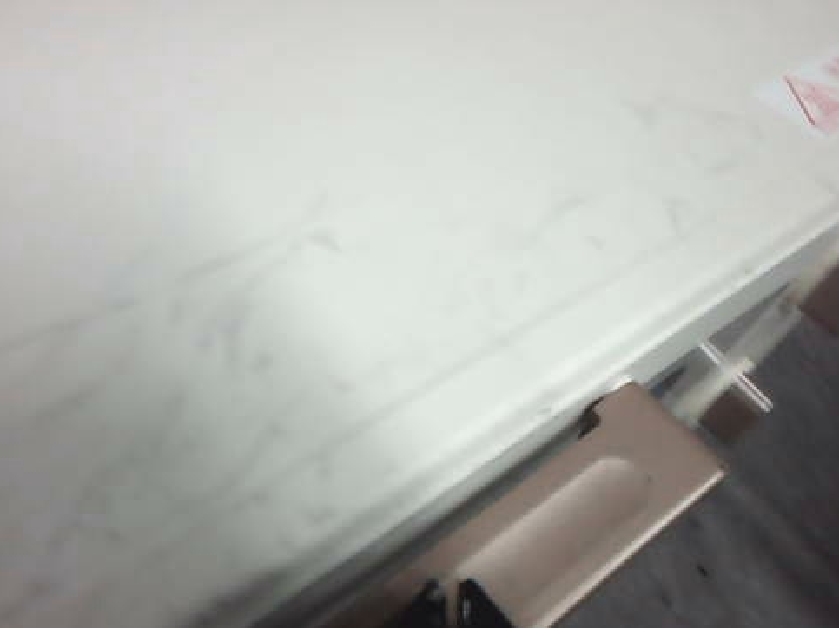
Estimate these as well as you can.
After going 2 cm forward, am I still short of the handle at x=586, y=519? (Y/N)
N.
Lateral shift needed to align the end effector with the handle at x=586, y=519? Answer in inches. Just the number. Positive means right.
0.9
